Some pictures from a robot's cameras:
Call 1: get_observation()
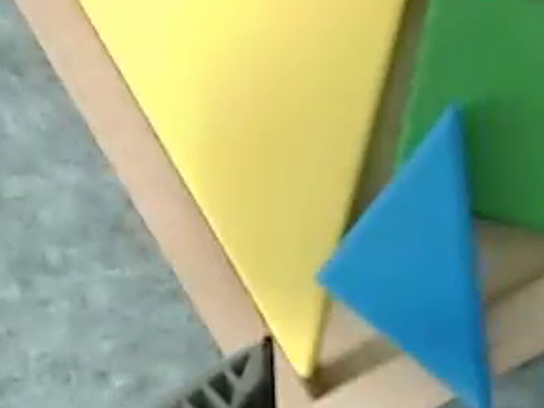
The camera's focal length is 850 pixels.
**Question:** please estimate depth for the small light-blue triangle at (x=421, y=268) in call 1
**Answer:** 12.6cm.

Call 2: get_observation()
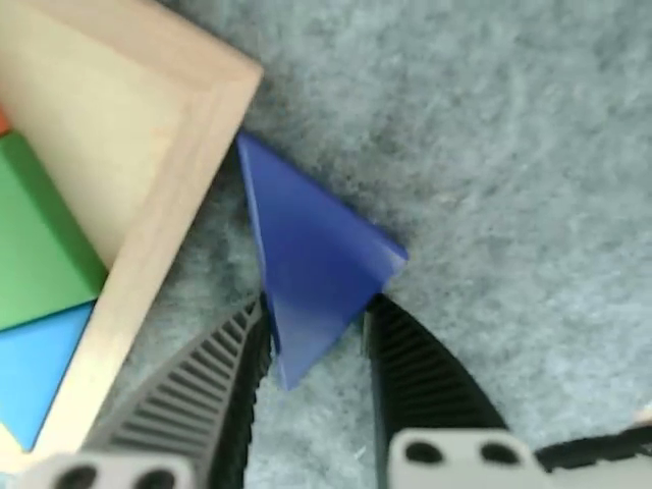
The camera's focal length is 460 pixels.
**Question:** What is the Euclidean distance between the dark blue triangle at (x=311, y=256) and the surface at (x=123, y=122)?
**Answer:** 5.5cm.

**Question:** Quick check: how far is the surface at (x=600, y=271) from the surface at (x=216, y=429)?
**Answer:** 11.9cm.

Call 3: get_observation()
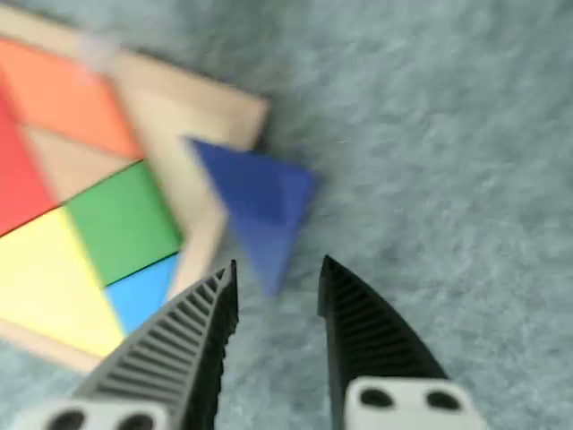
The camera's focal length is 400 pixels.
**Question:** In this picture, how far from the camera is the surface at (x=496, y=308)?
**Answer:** 15.7cm.

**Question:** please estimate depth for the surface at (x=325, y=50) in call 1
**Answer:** 13.3cm.

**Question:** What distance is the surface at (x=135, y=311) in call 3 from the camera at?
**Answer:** 16.8cm.

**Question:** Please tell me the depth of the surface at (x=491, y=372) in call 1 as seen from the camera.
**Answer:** 13.7cm.

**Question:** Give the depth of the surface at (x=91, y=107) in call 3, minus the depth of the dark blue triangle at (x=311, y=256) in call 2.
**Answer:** 4.1cm.

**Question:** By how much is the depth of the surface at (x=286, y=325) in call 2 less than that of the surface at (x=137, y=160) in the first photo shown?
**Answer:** 2.2cm.

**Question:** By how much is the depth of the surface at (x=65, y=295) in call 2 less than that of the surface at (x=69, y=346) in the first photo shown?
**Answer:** 4.4cm.

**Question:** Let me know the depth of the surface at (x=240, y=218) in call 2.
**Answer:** 12.6cm.

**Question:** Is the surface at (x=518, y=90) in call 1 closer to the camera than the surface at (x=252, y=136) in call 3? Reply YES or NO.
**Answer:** YES.

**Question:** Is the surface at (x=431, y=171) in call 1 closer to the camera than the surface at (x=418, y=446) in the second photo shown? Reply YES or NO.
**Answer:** NO.

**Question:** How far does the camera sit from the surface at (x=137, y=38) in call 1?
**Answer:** 14.1cm.

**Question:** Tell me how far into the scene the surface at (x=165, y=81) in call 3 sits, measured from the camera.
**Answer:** 15.2cm.

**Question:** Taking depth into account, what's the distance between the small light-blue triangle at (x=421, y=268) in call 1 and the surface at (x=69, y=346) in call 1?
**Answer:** 6.9cm.

